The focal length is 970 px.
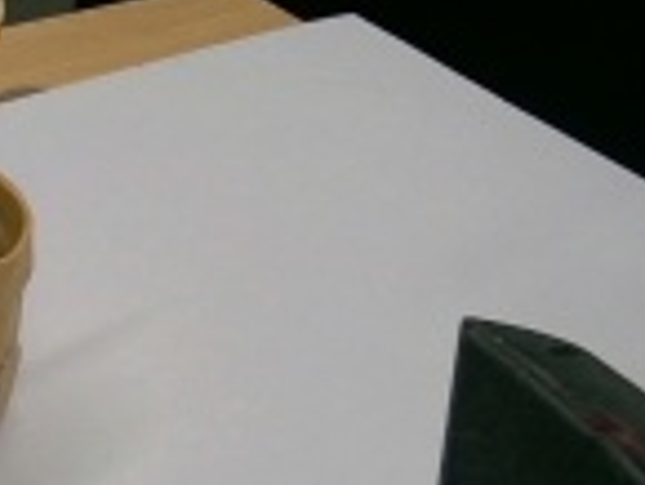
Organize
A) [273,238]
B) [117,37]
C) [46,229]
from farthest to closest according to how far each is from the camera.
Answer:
[117,37] > [273,238] > [46,229]

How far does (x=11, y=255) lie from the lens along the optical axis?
0.252m

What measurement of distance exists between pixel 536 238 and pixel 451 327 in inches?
3.94

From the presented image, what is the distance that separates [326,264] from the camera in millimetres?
434

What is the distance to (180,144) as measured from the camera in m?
0.475

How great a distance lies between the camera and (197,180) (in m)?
0.456

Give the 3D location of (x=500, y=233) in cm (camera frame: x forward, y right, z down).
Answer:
(49.9, 8.1, -0.3)

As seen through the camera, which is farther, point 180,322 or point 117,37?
point 117,37

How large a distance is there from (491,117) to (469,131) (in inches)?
1.10

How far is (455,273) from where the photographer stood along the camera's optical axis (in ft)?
1.505

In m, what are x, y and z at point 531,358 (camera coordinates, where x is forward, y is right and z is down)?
(0.096, 0.019, 0.011)

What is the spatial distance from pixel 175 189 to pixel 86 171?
4.1cm

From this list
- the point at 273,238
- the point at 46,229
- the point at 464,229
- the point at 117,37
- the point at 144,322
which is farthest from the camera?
the point at 117,37

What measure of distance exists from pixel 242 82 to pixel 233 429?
0.859 feet

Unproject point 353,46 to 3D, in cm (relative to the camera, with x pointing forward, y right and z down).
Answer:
(62.8, 1.5, -11.9)

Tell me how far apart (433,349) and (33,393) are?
0.169 meters

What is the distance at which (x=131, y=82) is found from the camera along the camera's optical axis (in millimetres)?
512

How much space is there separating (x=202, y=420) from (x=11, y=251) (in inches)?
3.83

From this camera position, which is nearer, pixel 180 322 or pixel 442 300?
pixel 180 322

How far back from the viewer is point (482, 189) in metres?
0.529

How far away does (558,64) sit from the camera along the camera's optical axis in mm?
917

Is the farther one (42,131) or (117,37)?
(117,37)

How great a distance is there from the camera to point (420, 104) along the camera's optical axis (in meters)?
0.587
